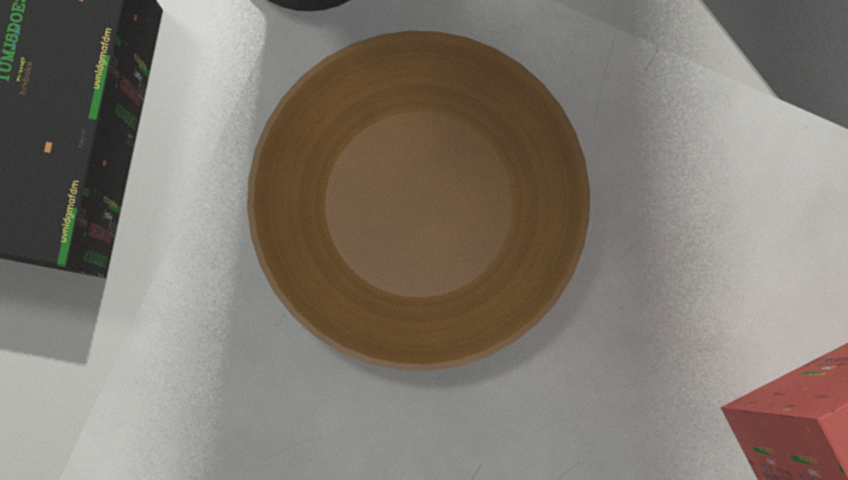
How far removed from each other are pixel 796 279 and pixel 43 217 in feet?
1.133

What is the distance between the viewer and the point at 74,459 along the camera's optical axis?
629 millimetres

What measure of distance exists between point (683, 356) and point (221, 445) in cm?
22.1

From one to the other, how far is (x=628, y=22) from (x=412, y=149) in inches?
4.79

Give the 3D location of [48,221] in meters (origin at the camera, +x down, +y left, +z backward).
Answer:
(-0.008, 0.158, -0.566)

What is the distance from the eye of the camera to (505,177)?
0.639 metres

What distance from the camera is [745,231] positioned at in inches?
25.22

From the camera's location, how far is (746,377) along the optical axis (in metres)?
0.634

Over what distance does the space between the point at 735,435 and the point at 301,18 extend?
28.5 centimetres

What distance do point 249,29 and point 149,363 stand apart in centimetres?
16.7

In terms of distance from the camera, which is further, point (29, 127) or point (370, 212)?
point (370, 212)

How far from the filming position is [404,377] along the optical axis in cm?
63.3

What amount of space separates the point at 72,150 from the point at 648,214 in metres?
0.267

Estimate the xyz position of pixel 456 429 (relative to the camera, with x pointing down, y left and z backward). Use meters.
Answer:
(0.089, -0.015, -0.631)

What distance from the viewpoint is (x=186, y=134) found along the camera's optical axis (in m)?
0.644

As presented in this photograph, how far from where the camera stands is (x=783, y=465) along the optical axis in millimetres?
563

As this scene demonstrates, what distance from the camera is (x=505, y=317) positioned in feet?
2.027

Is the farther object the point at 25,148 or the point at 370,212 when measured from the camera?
the point at 370,212

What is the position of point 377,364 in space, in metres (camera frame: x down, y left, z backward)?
(0.056, 0.021, -0.610)

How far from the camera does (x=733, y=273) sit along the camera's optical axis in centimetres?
63.9
